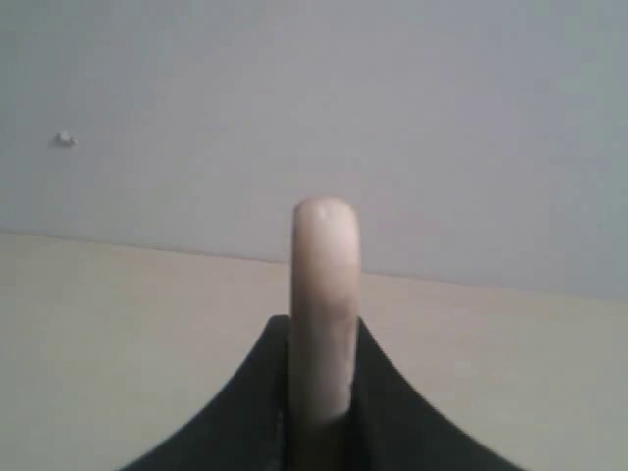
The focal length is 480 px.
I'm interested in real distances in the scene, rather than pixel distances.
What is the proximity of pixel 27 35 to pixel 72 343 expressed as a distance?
0.976 feet

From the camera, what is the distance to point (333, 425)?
3.29 inches

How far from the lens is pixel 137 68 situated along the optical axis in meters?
0.467

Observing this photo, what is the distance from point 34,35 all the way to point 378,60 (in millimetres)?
331

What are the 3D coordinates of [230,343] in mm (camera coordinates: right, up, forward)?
(-72, -112, 423)

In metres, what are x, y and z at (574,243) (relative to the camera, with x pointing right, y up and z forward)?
(0.249, -0.026, 0.464)

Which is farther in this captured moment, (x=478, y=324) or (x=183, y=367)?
(x=478, y=324)

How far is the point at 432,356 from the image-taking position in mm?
413

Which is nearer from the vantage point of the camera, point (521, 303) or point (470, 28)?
point (470, 28)

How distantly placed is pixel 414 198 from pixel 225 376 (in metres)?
0.239

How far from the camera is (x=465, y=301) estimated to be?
0.481 metres

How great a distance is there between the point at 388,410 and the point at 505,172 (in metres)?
0.410

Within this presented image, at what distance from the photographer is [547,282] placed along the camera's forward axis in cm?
48.8

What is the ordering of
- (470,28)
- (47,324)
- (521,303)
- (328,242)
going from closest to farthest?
(328,242) < (470,28) < (47,324) < (521,303)

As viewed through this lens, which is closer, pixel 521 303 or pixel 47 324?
pixel 47 324

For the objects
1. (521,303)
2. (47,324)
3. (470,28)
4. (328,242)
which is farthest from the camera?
(521,303)

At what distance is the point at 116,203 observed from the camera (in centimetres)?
54.2

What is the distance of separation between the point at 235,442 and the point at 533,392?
0.377 meters

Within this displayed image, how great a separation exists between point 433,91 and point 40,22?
37.4 cm

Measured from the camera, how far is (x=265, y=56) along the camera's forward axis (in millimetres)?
438

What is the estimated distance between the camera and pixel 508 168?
1.454 feet

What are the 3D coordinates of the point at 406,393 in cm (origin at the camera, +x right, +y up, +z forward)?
(1.6, -3.0, 8.3)

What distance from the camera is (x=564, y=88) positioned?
0.404 meters
